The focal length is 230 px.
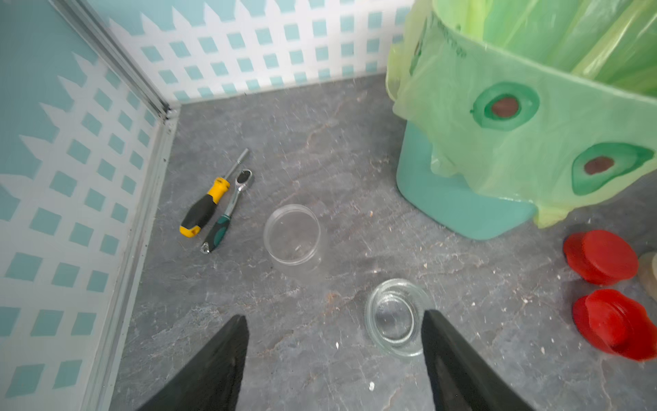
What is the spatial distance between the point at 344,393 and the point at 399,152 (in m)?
0.364

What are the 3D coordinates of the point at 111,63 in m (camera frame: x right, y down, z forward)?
(-0.441, -0.253, 0.457)

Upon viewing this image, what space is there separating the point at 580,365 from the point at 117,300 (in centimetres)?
66.0

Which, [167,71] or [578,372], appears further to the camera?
[167,71]

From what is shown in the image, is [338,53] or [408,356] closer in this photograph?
[408,356]

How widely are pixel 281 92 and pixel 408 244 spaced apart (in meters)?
0.419

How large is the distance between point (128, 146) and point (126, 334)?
0.351 metres

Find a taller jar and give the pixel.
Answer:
(293,236)

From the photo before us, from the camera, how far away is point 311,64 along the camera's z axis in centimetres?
54.7

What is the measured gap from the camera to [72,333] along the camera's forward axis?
13.43 inches

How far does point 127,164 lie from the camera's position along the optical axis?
0.476m

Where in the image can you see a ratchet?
(227, 213)

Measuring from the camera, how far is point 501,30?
24.4 cm

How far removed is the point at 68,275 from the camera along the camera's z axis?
1.132ft

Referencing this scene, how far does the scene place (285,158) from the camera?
452mm

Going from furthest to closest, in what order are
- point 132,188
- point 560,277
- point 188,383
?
point 132,188 → point 560,277 → point 188,383

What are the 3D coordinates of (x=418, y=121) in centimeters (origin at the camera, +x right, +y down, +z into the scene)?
(9.2, -7.7, 24.4)

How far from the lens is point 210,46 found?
48.4cm

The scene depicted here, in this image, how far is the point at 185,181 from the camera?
17.47 inches

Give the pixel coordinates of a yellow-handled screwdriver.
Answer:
[204, 207]
